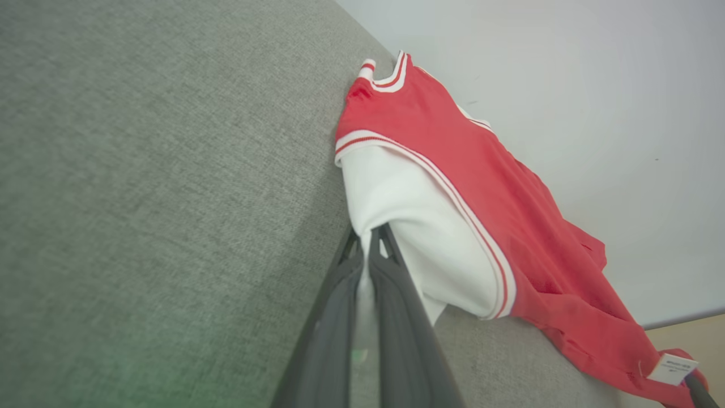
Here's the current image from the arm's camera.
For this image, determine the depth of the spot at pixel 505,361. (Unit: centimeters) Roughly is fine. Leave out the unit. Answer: 18
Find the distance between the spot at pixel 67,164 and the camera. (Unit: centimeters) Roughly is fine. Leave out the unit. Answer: 8
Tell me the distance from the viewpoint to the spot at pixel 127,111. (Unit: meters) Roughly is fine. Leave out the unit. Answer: 0.10
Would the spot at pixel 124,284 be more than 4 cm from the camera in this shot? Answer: yep
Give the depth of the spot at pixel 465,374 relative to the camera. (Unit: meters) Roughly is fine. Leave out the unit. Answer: 0.15
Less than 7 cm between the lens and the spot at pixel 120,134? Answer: nope
